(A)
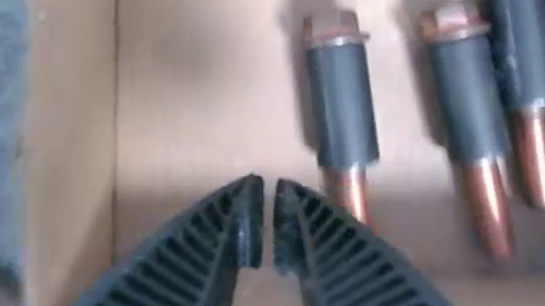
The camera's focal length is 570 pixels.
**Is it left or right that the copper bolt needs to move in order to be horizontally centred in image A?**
left

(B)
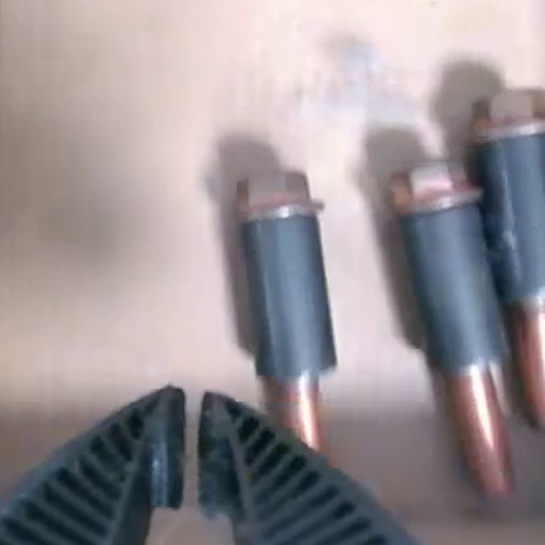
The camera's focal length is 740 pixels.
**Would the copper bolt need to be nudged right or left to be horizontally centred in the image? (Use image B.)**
left

